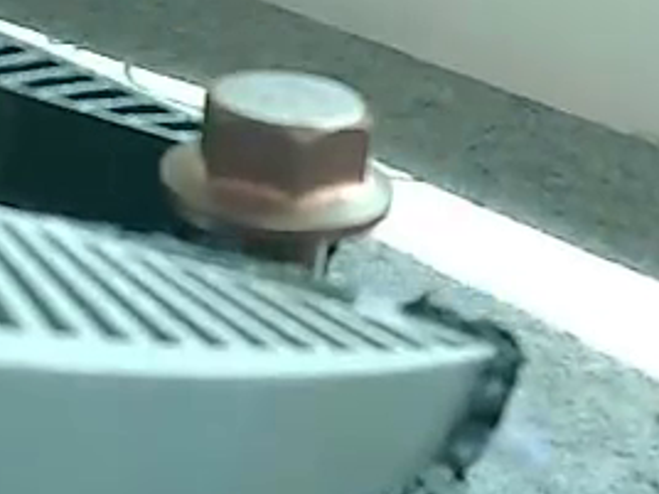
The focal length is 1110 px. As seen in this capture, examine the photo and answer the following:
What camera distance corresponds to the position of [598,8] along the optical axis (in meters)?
0.488

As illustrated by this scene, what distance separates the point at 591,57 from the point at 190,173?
0.431m

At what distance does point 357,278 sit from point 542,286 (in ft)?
0.216

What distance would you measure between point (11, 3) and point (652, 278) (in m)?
0.347

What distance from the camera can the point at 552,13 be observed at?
0.502 m

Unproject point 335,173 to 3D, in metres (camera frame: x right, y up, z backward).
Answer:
(0.001, 0.006, -0.094)

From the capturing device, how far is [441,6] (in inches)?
21.06

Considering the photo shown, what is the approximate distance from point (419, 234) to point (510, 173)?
0.068 meters

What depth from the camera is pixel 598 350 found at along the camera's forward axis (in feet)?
1.191

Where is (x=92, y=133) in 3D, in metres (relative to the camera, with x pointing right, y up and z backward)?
(-0.022, 0.011, -0.103)

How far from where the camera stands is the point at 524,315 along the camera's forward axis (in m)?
0.376

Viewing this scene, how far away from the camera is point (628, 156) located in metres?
0.483

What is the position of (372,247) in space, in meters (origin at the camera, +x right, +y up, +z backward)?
(0.016, 0.000, -0.401)

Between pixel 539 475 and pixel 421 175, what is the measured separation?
0.168 meters

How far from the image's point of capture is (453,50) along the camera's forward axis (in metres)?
0.540

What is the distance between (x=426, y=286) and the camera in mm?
384

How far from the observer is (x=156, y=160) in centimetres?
10.6
